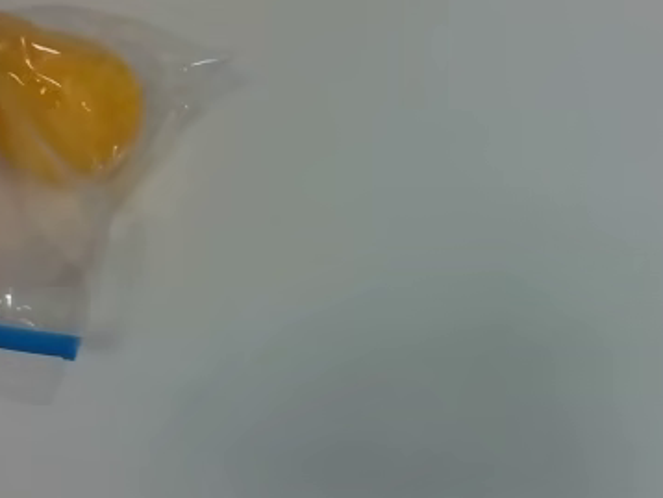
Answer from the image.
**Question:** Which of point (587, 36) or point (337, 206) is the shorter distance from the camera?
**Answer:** point (337, 206)

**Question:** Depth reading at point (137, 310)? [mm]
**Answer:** 501

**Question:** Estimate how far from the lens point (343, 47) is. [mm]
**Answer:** 632

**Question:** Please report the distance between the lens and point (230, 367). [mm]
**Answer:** 478

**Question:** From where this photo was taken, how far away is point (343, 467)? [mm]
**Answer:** 442

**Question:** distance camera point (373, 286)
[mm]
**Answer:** 508

